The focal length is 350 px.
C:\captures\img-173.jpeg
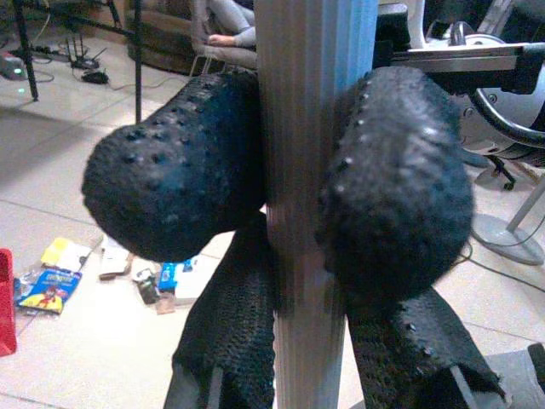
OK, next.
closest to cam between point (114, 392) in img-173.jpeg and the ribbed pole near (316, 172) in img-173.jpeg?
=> The ribbed pole near (316, 172) in img-173.jpeg
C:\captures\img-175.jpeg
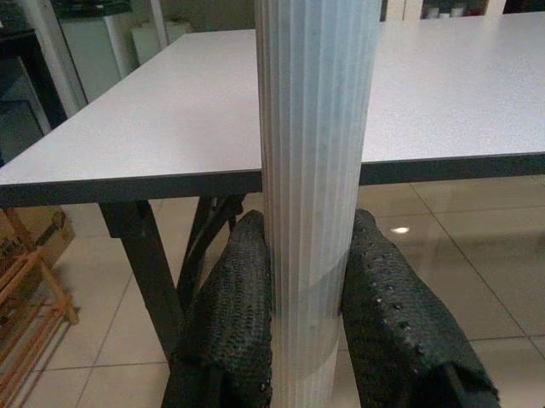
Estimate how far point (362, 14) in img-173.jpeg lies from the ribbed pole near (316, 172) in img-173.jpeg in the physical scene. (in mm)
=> 27 millimetres
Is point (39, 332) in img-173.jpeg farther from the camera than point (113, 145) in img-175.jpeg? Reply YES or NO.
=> YES
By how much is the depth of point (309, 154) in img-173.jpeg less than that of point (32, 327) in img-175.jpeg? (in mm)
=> 897 millimetres
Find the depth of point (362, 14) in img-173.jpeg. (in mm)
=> 55 millimetres
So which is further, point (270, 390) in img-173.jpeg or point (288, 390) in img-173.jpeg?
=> Point (288, 390) in img-173.jpeg
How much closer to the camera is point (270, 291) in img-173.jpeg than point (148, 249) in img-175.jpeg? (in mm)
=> 239 millimetres
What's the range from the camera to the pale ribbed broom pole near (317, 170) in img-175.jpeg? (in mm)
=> 65 millimetres
